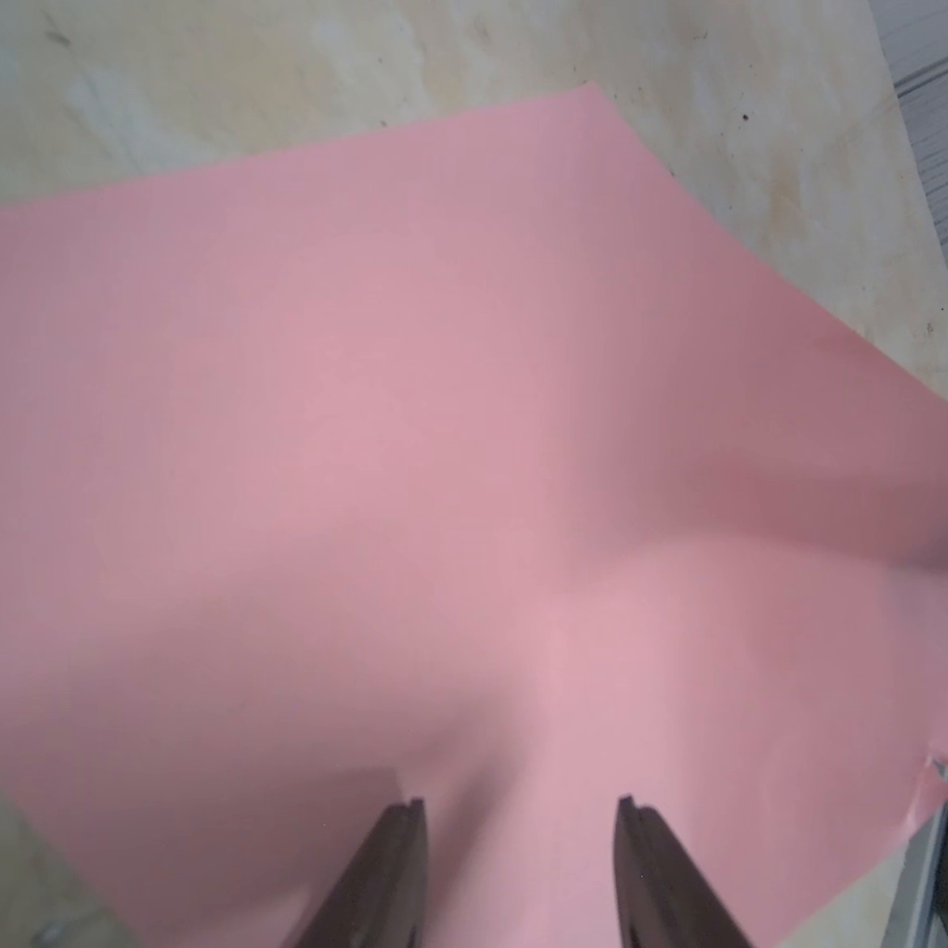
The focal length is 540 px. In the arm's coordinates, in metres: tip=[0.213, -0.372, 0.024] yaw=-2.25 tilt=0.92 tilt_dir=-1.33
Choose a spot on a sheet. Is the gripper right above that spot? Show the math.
Sheet: pixel (382, 422)
Spot straight below the gripper: (469, 806)
Error right in the image ≈ -0.022 m
Error up in the image ≈ 0.067 m
Image right, in the arm's axes = (cos(yaw), sin(yaw)) = (cos(-2.25), sin(-2.25)) = (-0.628, -0.778)
Image up, in the arm's axes = (-sin(yaw), cos(yaw)) = (0.778, -0.628)
Move = error right · image right + error up · image up = -0.022 · (-0.628, -0.778) + 0.067 · (0.778, -0.628) = (0.066, -0.025) m
New position = tip + move = (0.213, -0.372) + (0.066, -0.025) = (0.279, -0.397) m
Distance to move = √(0.066² + (-0.025)²) = 0.071 m
Lined up (within 0.02 m)? 0.071 ≥ 0.02, so no
